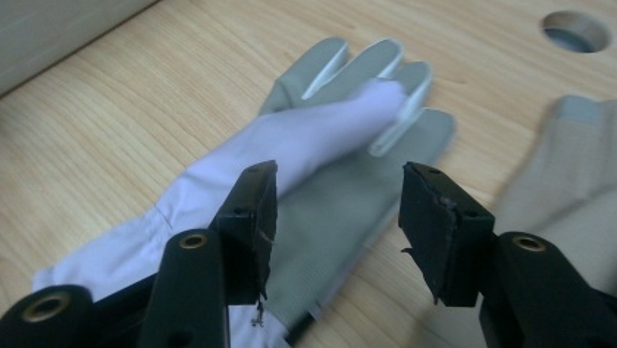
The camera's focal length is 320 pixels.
**Question:** Check if the spot at (554, 140) is closer to camera than the spot at (253, 259).
**Answer:** No.

**Question:** camera to the spot at (84, 141) distance pls
**Answer:** Around 21.9 cm.

**Question:** Where along the depth axis is the spot at (343, 194), counting from the camera?
**Answer:** Around 16.9 cm.

**Question:** how far away is the spot at (107, 25) from the camera in this shot
**Answer:** Around 26.5 cm.

**Question:** I'd like the distance from the camera to the spot at (459, 97).
**Answer:** Around 22.6 cm.

**Question:** Report the depth value at the spot at (84, 176).
**Answer:** Around 20.6 cm.

